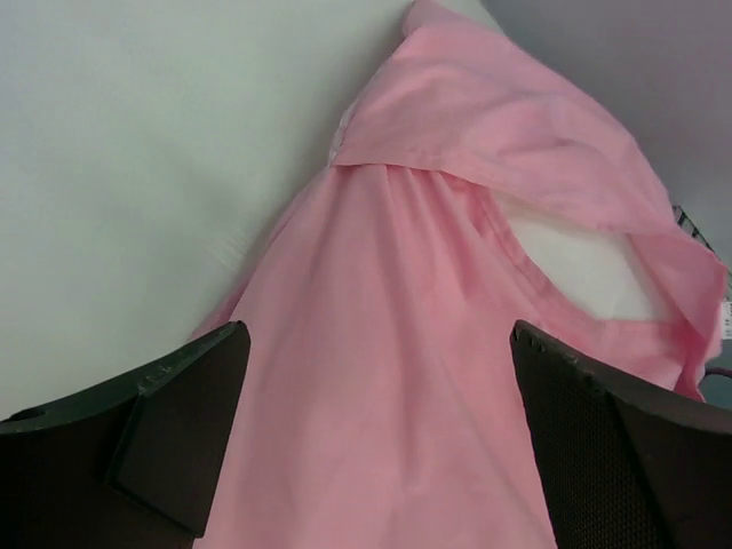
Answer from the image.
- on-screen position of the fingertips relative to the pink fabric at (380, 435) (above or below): Above.
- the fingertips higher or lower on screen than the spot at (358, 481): Higher.
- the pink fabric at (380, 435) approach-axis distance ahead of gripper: 0.5 inches.
